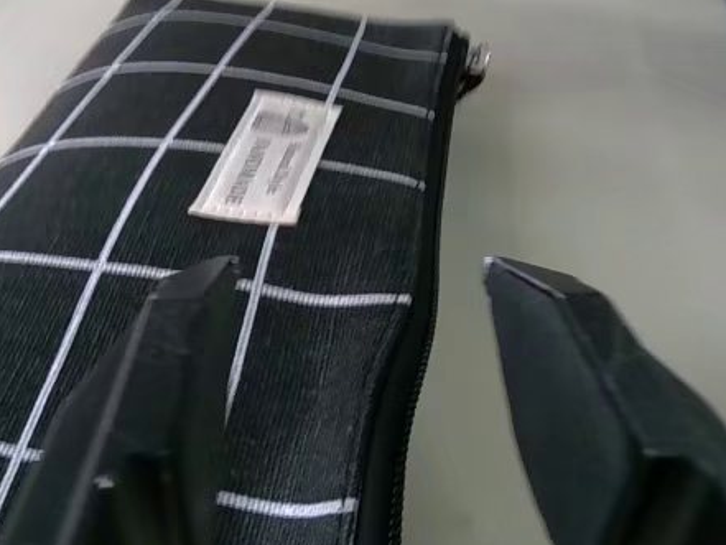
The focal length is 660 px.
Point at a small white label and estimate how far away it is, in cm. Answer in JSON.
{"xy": [260, 177], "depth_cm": 17.1}
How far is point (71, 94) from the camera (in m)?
0.197
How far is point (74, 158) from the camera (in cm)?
17.3
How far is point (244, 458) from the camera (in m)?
0.131
